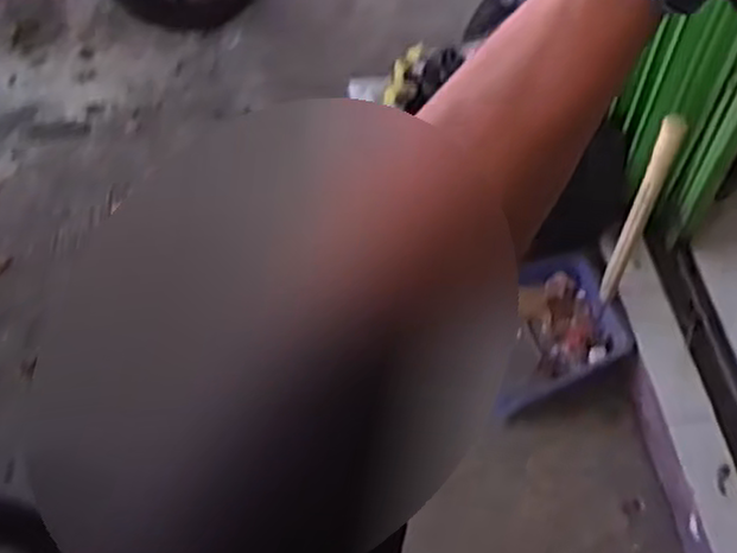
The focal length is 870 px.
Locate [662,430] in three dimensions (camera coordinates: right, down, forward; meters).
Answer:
(0.557, 0.291, 1.626)

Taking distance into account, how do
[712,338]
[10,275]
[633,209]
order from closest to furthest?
[633,209]
[712,338]
[10,275]

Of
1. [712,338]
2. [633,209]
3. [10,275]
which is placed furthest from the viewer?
[10,275]

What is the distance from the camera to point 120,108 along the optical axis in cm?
235.3

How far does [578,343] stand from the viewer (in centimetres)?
177.5

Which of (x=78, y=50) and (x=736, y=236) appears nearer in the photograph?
(x=736, y=236)

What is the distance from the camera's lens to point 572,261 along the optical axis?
5.930ft

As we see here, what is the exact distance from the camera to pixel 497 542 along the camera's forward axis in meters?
1.558

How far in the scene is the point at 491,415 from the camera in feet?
5.563

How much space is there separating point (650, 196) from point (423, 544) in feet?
2.441

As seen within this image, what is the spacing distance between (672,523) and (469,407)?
16.82 inches

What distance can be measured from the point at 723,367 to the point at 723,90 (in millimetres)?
523

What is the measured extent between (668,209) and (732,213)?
0.566 ft

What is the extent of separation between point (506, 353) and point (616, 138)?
467mm

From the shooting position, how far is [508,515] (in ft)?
5.119

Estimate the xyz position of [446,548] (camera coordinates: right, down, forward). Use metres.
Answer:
(0.142, 0.493, 1.564)

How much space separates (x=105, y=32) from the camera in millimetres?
2363

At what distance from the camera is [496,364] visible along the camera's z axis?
1.689 meters

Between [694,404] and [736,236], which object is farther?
[736,236]

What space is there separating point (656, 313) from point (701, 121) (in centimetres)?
38.2

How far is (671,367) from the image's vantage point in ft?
5.430

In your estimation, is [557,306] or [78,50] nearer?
[557,306]

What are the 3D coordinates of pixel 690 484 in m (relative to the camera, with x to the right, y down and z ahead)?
(0.571, 0.369, 1.522)
